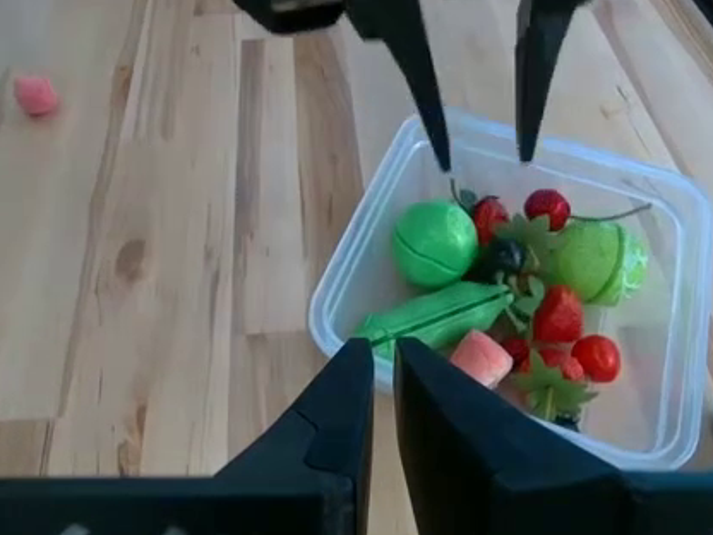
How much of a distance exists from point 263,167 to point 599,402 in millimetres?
286

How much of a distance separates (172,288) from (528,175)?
250 mm

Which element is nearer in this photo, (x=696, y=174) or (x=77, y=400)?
(x=77, y=400)

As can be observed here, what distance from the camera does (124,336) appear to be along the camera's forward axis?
1.140ft

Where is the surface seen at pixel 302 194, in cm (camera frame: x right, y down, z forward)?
(-4.2, -5.5, 41.9)

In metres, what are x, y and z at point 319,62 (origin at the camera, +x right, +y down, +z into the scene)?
(-0.035, -0.189, 0.509)

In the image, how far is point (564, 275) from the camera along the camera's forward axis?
0.34m

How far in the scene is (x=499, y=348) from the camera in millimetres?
311

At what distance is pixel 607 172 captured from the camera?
1.123ft

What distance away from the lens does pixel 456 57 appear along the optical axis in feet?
1.71

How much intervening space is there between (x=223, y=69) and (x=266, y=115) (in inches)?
3.05

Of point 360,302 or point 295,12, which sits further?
point 360,302

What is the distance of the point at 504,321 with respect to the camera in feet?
1.11

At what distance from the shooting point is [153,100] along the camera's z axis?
1.564ft

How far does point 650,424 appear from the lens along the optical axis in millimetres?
331

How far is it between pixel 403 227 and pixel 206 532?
1.077 feet

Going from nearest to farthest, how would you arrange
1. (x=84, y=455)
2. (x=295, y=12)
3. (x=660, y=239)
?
1. (x=295, y=12)
2. (x=84, y=455)
3. (x=660, y=239)

